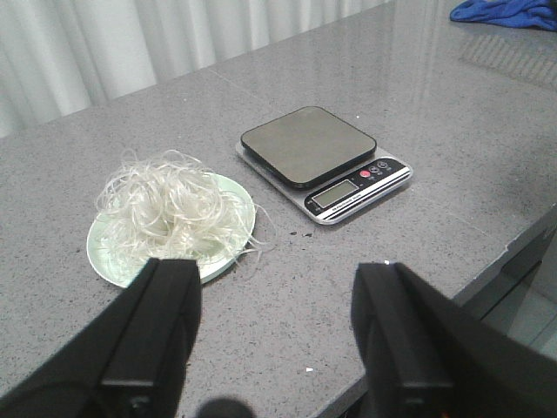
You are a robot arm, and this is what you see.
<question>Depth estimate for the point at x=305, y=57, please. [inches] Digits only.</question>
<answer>33.5</answer>
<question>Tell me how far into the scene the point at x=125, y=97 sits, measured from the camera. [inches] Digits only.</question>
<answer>30.3</answer>
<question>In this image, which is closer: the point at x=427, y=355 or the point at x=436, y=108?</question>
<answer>point at x=427, y=355</answer>
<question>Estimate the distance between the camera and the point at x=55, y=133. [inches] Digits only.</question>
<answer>27.1</answer>
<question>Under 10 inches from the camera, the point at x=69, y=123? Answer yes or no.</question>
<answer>No</answer>
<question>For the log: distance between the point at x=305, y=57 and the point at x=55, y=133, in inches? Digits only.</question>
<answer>18.6</answer>
